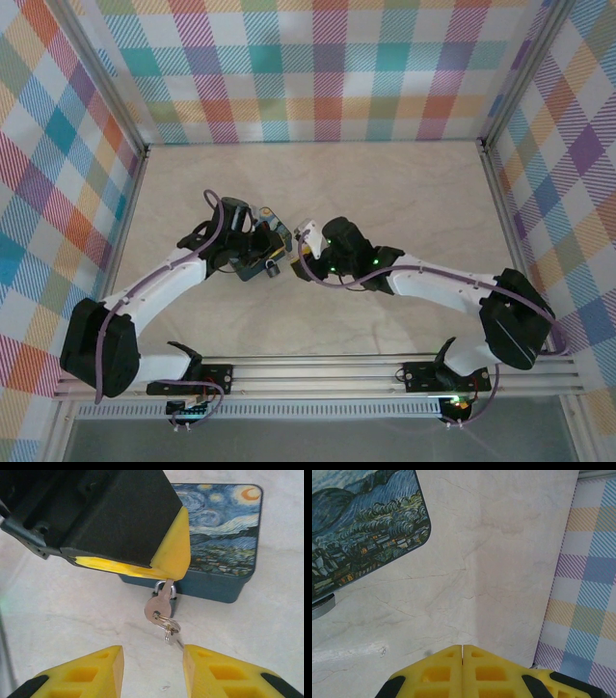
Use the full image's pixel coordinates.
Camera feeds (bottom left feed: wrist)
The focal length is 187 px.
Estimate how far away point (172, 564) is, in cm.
9.4
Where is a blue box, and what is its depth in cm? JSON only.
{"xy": [223, 536], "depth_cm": 19.5}
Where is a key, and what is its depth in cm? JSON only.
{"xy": [155, 608], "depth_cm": 10.9}
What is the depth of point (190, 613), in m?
0.243
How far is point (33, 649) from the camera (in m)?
0.270
